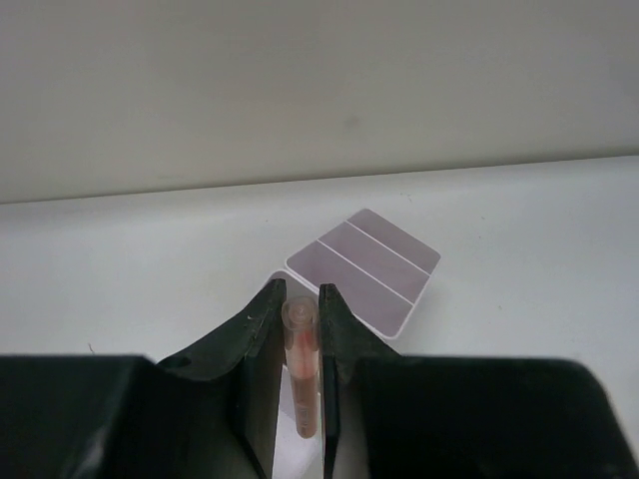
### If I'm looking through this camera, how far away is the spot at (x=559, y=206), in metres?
0.543 m.

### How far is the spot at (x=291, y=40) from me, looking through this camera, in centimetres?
35.4 cm.

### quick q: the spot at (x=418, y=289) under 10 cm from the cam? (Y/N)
N

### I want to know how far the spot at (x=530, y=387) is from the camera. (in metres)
0.032 m or so.

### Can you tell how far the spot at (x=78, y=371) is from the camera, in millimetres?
That's 33 mm.

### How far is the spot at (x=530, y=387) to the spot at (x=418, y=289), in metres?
Around 0.301 m.

